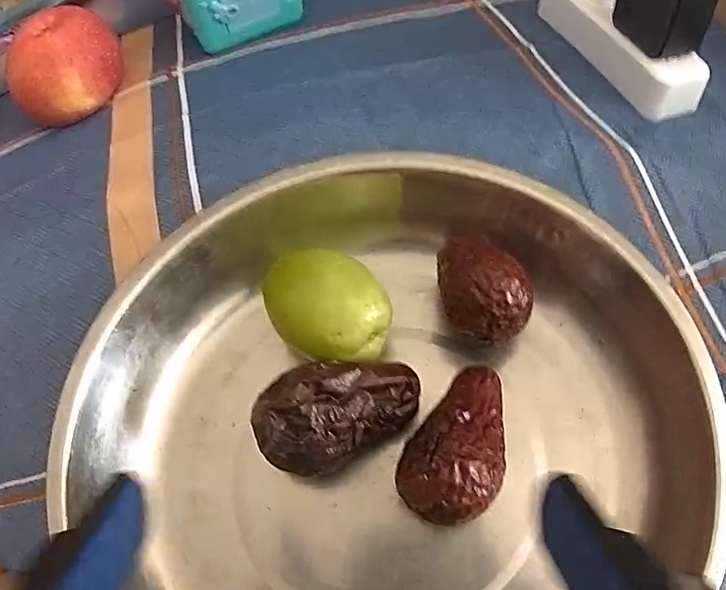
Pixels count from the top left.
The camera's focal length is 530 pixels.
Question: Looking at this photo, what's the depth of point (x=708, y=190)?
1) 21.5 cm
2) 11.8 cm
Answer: 1) 21.5 cm

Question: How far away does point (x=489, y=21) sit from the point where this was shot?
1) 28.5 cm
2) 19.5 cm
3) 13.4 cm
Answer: 1) 28.5 cm

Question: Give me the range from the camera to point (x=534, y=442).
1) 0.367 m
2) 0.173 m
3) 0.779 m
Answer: 2) 0.173 m

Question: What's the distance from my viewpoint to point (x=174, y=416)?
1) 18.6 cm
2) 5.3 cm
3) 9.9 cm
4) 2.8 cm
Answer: 1) 18.6 cm

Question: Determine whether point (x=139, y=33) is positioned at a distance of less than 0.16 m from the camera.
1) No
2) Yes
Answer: 1) No

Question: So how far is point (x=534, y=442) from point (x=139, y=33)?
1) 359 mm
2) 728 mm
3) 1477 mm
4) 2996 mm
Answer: 1) 359 mm

